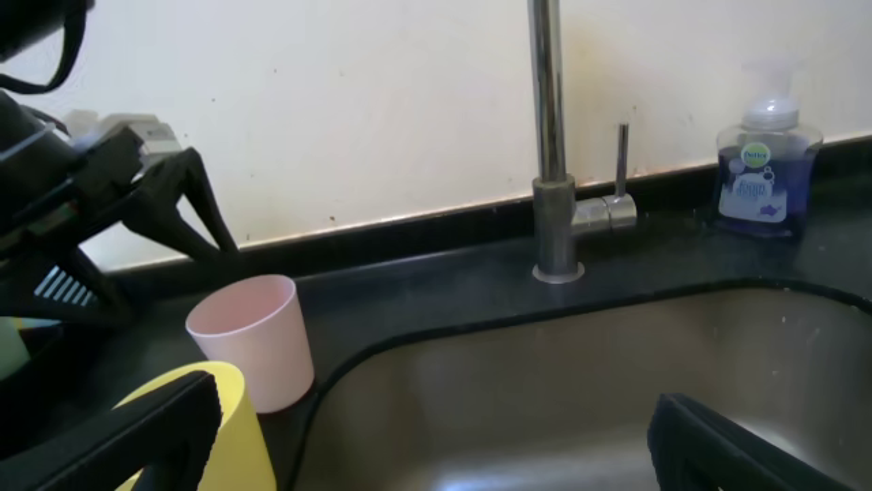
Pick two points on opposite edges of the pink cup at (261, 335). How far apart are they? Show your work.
Physical size ≈ 10.0 cm
Endpoints: (226, 286), (304, 393)
Apparent size = √((304 - 226)² + (393 - 286)²) = 132 px
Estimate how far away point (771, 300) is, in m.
0.35
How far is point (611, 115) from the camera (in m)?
0.46
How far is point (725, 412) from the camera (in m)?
0.37
